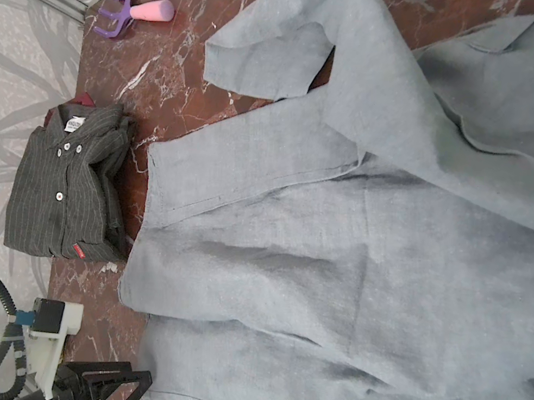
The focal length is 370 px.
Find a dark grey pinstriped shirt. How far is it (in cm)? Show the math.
Position in the image: (64, 209)
Edge pixels: (63, 256), (74, 104)
Size in the image = √((74 − 63)² + (256 − 104)²) = 152 px
Actual size ≈ 24.8 cm
Depth = focal length × actual size / size in the image = 370 × 24.8 / 152 = 60.4 cm
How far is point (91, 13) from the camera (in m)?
0.728
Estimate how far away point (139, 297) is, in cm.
45.5
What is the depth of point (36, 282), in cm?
77.6
